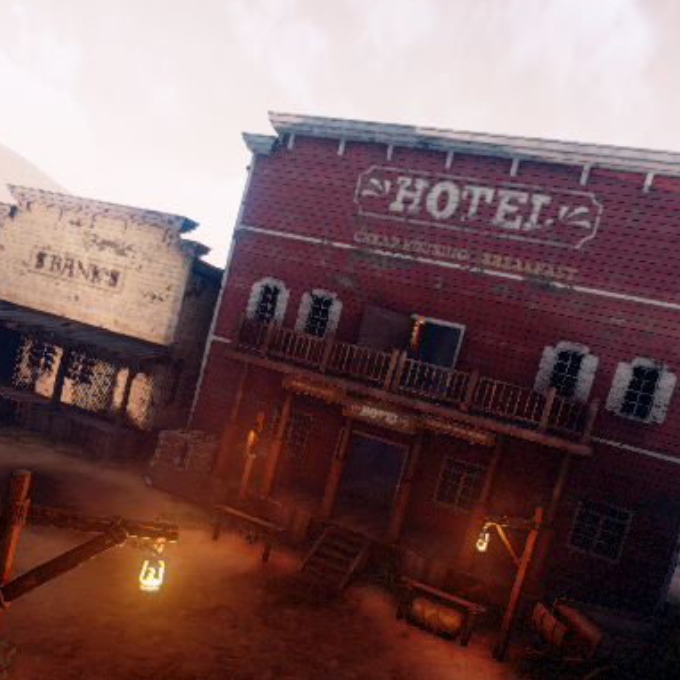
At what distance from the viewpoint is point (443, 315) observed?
701 inches

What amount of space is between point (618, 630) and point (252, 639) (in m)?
7.74

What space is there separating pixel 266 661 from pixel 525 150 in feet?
50.0

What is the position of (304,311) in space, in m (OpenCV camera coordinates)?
(-1.20, -0.87, 19.53)

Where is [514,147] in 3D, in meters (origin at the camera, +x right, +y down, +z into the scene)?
(5.14, -5.54, 17.57)

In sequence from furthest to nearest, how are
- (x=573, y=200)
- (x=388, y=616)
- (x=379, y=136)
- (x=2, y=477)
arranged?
1. (x=379, y=136)
2. (x=573, y=200)
3. (x=2, y=477)
4. (x=388, y=616)

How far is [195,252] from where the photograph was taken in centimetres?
2123

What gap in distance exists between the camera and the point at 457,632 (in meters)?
11.6

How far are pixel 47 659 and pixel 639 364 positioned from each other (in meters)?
15.2

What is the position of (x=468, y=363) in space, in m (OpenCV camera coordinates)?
(3.90, 0.76, 17.31)

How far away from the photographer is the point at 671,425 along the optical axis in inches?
591

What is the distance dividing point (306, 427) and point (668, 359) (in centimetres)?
1102

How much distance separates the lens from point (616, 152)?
1638 cm

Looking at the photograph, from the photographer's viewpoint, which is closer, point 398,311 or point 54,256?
point 398,311

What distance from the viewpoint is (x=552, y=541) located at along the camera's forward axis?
1563 cm

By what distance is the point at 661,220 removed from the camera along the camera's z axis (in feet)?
52.4

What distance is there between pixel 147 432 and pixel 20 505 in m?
16.3

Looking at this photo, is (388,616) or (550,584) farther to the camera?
(550,584)

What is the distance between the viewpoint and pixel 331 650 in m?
10.0

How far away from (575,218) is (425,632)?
12.1 metres

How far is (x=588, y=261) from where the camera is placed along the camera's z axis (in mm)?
16505

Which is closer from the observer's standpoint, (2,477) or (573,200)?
(2,477)

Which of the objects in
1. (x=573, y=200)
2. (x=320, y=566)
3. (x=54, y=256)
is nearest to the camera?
(x=320, y=566)
